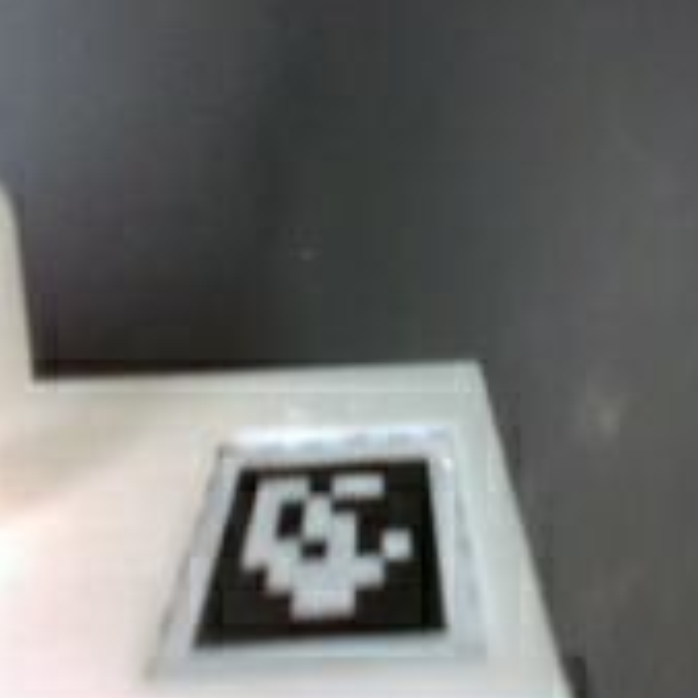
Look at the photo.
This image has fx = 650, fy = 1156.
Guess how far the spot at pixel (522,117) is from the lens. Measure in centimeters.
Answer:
Its depth is about 12.9 cm.
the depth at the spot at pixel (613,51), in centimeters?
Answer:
Looks like 12.8 cm.
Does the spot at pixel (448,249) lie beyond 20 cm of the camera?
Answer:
no
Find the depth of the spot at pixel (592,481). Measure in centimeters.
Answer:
The depth is 14.6 cm.
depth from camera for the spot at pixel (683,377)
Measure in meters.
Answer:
Approximately 0.144 m.
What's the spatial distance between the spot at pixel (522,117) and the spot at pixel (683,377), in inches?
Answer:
They're about 2.1 in apart.
